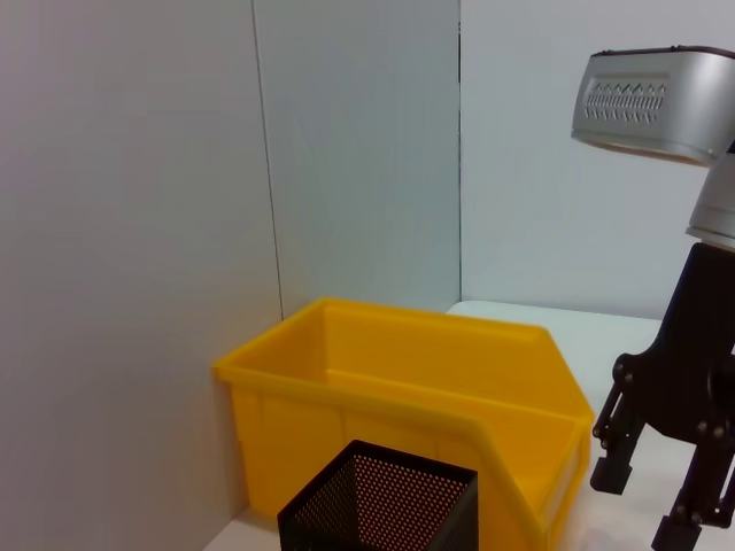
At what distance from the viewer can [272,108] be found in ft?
1.606

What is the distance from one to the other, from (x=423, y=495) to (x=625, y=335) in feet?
1.561

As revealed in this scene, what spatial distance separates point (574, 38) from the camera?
0.766 m

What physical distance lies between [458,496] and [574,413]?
168 mm

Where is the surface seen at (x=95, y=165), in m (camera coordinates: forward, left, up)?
(0.358, 0.134, 0.057)

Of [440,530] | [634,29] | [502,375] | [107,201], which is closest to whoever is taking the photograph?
[440,530]

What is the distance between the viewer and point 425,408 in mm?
387

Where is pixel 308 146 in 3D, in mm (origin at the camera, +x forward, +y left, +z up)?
(536, 39, 101)

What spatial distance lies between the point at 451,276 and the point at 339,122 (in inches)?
13.78

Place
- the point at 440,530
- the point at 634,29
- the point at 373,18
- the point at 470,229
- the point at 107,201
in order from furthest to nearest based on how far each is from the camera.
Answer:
the point at 470,229 > the point at 634,29 > the point at 373,18 > the point at 107,201 > the point at 440,530

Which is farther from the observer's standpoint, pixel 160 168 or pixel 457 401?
pixel 457 401

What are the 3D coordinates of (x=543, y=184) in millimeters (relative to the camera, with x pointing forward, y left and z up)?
(826, -217, 110)

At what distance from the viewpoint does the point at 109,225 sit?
0.369m

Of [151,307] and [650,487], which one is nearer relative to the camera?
[151,307]

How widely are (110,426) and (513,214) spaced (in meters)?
0.589

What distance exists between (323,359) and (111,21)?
0.979 ft

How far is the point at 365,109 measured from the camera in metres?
0.615

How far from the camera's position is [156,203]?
0.398 metres

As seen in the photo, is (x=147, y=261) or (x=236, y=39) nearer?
(x=147, y=261)

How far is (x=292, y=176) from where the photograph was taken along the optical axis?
0.520 metres

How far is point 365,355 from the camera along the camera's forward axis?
1.811 feet

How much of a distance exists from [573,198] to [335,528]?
1.860 feet

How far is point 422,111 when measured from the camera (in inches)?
28.80
